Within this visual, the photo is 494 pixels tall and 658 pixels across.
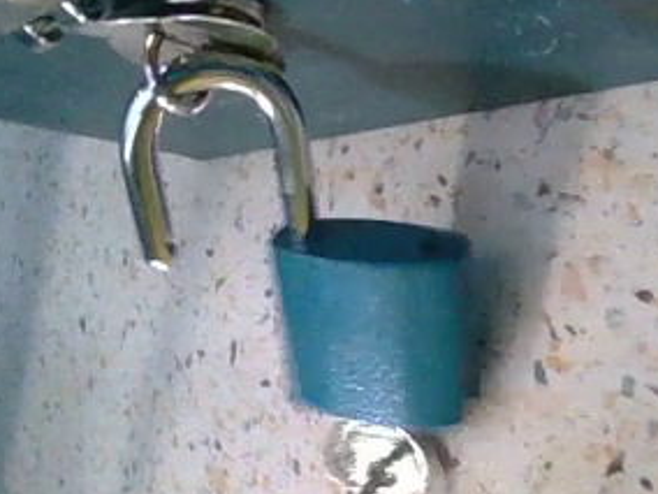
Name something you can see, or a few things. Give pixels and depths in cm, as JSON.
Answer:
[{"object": "key", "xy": [390, 476], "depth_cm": 12.9}, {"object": "small blue padlock", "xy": [374, 323], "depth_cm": 10.7}]

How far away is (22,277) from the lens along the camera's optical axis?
270 mm

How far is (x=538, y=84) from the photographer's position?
0.109 meters

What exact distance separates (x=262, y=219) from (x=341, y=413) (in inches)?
2.35

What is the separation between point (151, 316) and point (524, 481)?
0.109 m

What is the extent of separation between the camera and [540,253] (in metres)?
0.112

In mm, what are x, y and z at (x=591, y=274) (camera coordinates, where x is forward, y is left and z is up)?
(106, -31, -3)

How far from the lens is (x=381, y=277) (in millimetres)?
105

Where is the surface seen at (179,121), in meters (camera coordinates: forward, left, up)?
(0.156, 0.025, 0.021)

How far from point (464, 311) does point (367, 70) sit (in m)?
0.032

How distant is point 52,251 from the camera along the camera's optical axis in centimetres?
25.1

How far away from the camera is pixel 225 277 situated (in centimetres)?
17.4

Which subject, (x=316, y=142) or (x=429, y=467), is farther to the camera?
(x=316, y=142)

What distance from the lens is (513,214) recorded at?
0.383 feet

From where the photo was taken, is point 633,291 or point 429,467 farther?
point 429,467

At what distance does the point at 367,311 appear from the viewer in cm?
10.7

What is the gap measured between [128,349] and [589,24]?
0.475ft

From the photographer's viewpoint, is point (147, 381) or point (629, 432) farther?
point (147, 381)
